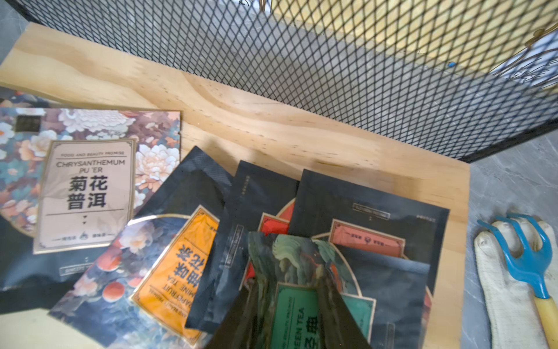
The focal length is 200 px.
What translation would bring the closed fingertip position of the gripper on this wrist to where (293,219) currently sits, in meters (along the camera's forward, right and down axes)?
(0.008, 0.004, -0.029)

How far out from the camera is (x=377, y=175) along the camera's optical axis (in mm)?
120

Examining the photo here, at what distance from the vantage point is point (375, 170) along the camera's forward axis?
0.120m

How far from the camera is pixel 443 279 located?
0.113m

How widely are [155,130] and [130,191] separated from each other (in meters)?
0.033

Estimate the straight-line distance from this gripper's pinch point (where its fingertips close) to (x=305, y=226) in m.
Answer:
0.029

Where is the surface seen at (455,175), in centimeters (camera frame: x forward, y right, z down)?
(12.7, 11.0, 0.0)

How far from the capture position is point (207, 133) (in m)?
0.113

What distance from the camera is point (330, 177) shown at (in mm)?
109

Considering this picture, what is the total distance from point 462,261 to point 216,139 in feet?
0.525

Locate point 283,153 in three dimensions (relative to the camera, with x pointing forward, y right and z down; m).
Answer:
(0.116, -0.001, -0.012)

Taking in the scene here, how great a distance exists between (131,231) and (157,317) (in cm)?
4.0

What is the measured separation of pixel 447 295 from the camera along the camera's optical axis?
11.2cm

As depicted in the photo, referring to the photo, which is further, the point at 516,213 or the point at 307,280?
the point at 516,213

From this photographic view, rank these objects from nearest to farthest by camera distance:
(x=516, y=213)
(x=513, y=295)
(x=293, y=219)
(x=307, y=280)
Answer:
(x=307, y=280) → (x=293, y=219) → (x=513, y=295) → (x=516, y=213)

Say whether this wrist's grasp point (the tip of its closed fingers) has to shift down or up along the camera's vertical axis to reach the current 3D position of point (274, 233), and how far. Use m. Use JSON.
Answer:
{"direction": "up", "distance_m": 0.025}

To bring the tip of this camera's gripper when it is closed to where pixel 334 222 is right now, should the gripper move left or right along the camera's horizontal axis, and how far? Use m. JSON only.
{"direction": "right", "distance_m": 0.025}

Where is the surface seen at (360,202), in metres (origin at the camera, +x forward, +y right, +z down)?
(0.106, 0.040, 0.014)

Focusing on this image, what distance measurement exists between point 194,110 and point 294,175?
6.9 cm

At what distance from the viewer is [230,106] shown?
117mm

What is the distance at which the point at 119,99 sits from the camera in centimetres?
11.1

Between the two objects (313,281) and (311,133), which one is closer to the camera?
(313,281)

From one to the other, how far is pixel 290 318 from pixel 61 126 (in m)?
0.139

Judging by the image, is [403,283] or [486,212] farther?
[486,212]

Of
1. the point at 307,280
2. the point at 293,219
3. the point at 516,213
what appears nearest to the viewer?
the point at 307,280

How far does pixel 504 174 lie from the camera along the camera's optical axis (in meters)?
0.327

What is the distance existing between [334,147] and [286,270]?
0.071 metres
